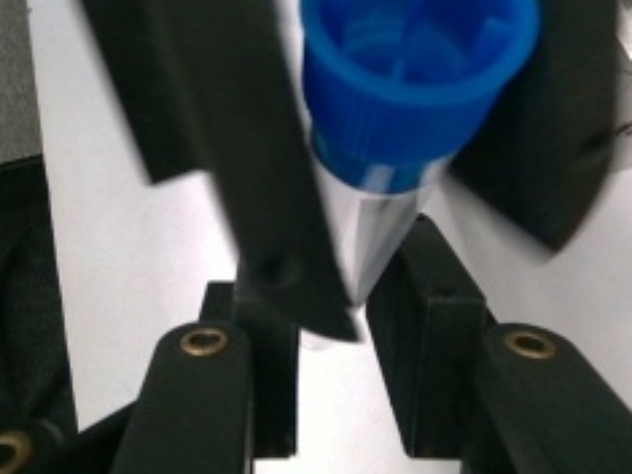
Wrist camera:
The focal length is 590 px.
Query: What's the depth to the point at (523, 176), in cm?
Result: 6.6
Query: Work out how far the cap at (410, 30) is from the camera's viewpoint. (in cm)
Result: 4.8
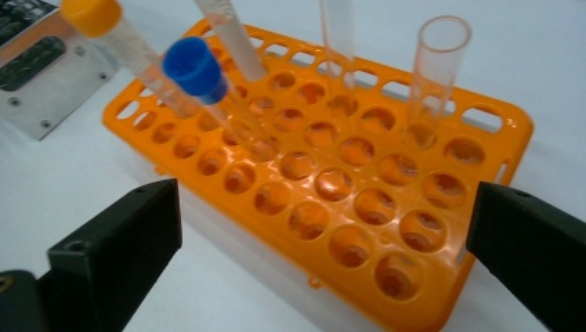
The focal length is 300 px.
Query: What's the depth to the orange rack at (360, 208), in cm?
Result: 13.9
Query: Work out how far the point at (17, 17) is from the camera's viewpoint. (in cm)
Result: 26.4
